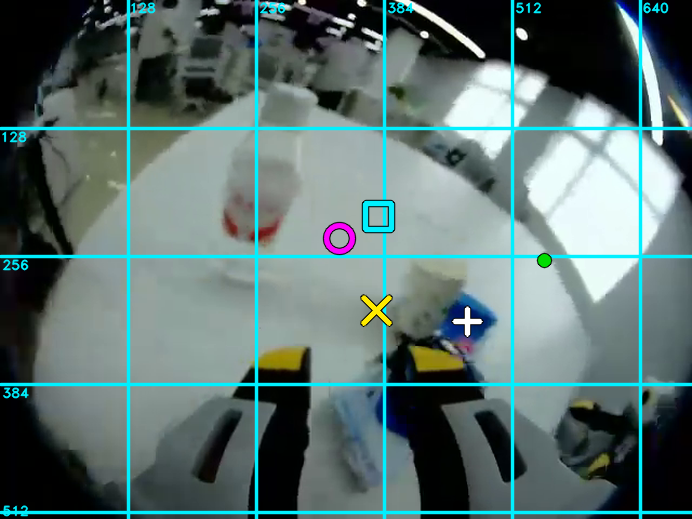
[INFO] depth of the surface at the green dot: 1324 millimetres
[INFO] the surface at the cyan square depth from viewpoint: 410 millimetres
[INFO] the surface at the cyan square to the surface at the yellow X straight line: 196 millimetres
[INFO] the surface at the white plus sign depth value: 273 millimetres
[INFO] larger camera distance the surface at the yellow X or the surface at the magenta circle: the surface at the magenta circle
